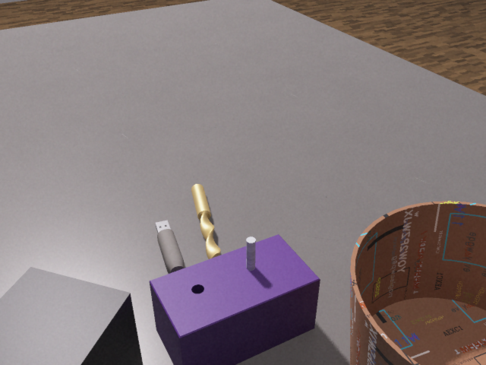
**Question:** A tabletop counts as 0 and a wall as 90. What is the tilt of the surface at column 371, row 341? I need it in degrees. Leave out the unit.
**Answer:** 84

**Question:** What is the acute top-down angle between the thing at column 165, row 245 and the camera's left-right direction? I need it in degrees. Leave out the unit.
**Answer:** 71

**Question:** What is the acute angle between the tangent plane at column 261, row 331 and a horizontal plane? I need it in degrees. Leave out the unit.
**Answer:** 90

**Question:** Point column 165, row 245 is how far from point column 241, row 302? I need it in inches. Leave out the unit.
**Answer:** 3

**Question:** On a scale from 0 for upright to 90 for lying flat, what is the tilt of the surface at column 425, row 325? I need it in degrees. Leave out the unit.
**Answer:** 90

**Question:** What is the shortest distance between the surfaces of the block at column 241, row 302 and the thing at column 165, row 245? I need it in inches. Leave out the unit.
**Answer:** 1

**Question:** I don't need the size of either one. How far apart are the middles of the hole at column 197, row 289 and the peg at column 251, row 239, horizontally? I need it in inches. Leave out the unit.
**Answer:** 1

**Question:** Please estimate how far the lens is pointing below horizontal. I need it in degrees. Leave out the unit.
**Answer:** 34

